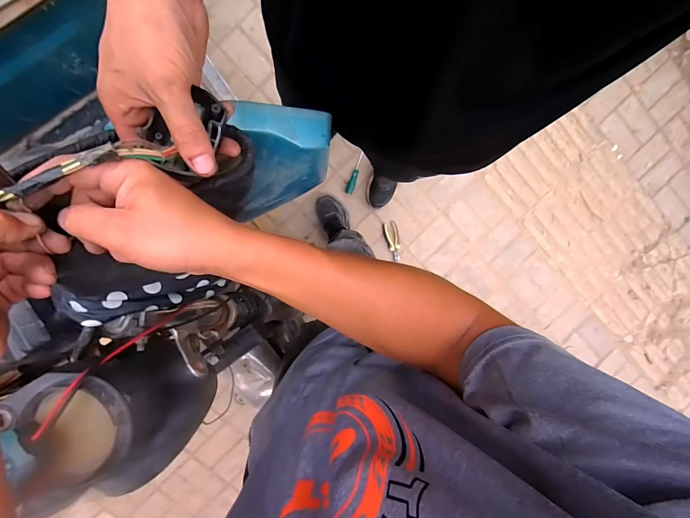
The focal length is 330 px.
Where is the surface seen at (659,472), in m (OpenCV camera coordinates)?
(0.145, 0.099, 0.152)

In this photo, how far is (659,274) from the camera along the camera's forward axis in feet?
4.24

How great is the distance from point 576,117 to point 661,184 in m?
0.43

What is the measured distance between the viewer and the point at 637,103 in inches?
48.40

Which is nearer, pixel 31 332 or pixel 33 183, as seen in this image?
pixel 33 183

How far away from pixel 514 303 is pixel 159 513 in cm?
163.8

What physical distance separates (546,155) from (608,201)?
30.6cm

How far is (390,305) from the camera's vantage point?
10.58 inches

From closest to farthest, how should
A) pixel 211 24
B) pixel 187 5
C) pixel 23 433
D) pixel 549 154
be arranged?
pixel 187 5, pixel 23 433, pixel 211 24, pixel 549 154

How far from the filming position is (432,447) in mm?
232

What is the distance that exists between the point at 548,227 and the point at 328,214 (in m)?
0.86

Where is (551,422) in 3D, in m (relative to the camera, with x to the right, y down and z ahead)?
(0.117, 0.093, 0.186)

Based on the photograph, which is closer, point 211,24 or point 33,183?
point 33,183

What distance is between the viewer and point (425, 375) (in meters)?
0.32

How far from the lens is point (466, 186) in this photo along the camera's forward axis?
123.8 centimetres

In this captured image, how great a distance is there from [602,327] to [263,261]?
5.276ft

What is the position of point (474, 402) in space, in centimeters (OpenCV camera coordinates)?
(9.2, 10.2, 23.3)

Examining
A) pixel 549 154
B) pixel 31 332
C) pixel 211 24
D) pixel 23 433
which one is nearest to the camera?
pixel 23 433

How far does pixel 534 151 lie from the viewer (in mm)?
1239

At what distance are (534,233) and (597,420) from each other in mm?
1262

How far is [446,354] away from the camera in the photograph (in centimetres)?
28.1

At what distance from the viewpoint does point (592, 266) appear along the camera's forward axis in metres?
1.29

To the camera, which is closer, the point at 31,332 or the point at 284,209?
the point at 31,332
